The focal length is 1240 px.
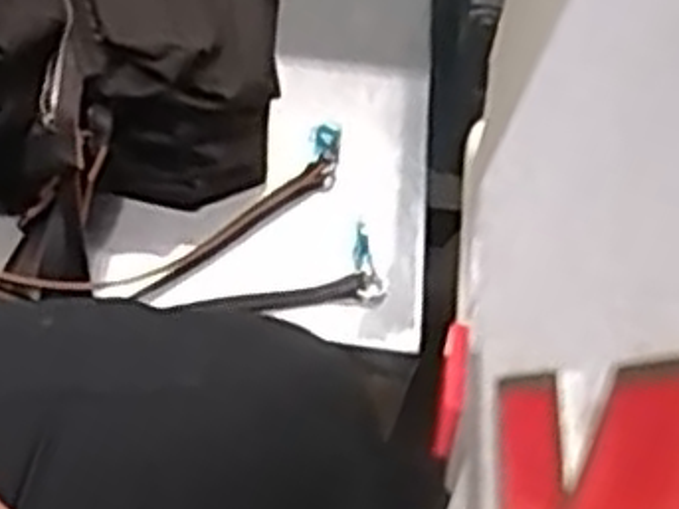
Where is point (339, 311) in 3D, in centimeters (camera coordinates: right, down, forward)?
(-0.1, 3.5, 77.2)

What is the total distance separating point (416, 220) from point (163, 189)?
0.171m

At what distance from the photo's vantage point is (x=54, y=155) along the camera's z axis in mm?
722

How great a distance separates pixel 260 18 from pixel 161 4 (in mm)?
76

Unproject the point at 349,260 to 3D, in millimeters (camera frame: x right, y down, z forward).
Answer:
(6, 4, 795)

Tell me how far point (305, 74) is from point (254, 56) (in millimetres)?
94

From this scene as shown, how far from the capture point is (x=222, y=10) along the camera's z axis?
79.1 cm

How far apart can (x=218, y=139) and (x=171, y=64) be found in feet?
0.189

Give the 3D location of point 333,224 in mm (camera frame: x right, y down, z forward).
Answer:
(-4, -19, 814)

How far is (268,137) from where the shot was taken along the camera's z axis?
845 mm

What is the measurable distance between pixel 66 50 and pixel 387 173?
0.780 feet

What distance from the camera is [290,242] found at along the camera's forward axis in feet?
2.649

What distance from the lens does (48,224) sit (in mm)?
756

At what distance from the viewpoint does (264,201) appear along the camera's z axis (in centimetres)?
82.4

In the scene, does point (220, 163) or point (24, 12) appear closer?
point (24, 12)

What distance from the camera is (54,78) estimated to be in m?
0.733

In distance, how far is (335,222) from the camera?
0.817 metres

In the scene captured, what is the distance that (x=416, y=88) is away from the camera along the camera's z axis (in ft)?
2.985
